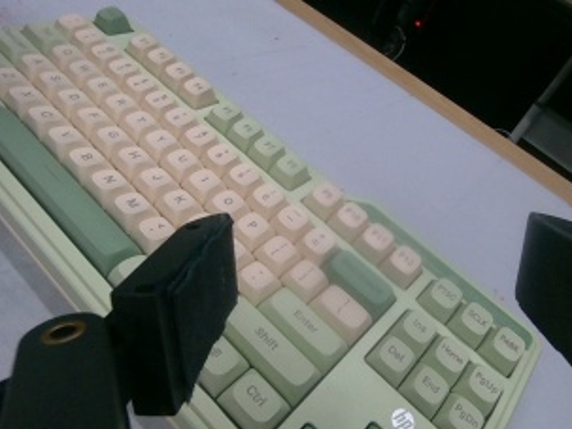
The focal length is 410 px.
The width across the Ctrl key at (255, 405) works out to 2.2 centimetres.
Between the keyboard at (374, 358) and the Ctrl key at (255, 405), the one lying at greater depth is the keyboard.
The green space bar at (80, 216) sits 18.0 centimetres from the camera.
